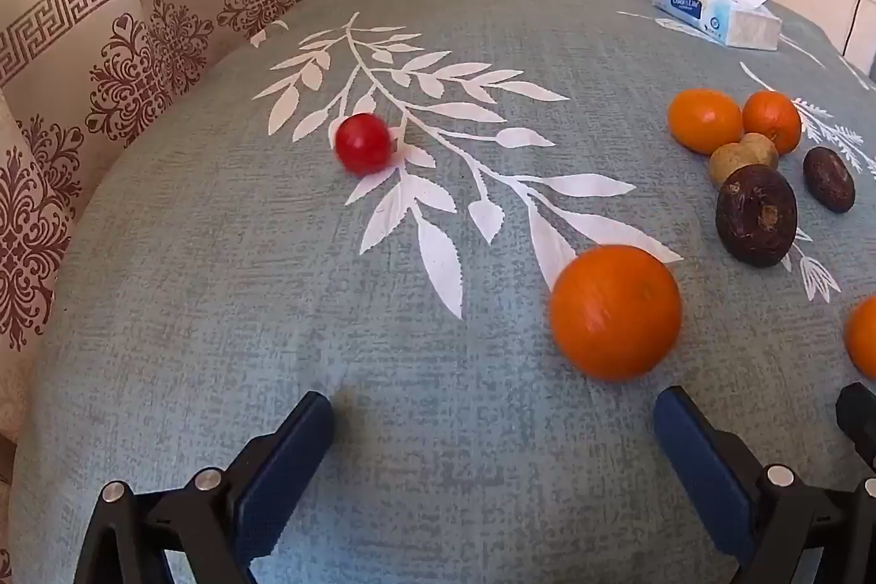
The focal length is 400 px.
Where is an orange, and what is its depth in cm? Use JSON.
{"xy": [613, 313], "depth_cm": 10.1}
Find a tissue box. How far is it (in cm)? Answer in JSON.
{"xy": [696, 0], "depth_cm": 27.8}
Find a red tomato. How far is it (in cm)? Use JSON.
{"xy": [363, 148], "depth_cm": 15.9}
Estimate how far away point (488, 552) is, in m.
0.086
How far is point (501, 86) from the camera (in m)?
0.218
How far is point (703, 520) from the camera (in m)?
0.070
